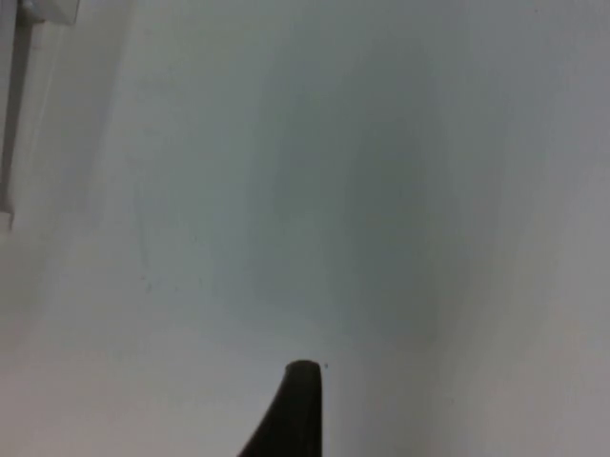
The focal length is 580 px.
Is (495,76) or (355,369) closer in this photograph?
(355,369)

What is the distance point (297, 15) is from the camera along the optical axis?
37.2cm

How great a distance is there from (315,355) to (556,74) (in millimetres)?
229

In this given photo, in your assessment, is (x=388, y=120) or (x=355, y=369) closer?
(x=355, y=369)

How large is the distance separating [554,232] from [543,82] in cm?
9.6

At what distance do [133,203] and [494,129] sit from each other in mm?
223

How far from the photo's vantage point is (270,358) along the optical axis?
13.11 inches

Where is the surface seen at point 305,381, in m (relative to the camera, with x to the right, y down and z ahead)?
(0.000, 0.025, 0.106)

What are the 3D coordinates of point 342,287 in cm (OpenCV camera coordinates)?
(2.3, 2.5, 34.1)

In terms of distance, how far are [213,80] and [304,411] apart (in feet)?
1.003

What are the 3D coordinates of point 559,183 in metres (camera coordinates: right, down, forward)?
(0.153, -0.037, 0.353)

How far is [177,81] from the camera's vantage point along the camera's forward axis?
364 mm

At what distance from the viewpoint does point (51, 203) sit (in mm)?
349

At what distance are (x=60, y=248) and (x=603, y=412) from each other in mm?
325

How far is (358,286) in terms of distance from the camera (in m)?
0.341

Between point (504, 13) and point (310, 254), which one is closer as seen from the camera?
point (310, 254)

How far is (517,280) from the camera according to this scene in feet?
1.122

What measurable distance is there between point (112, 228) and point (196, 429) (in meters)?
0.127

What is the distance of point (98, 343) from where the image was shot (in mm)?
334

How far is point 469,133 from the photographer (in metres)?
0.358

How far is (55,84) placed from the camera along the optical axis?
363 millimetres
